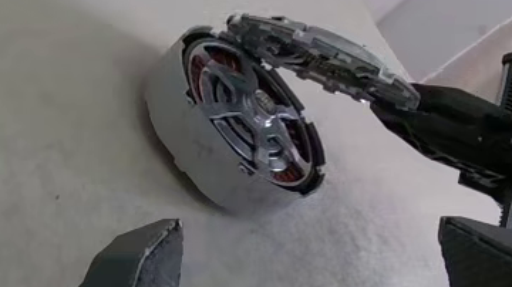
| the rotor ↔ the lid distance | 1.7 inches. |
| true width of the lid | 1.0 inches. |
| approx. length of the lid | 3.9 inches. |
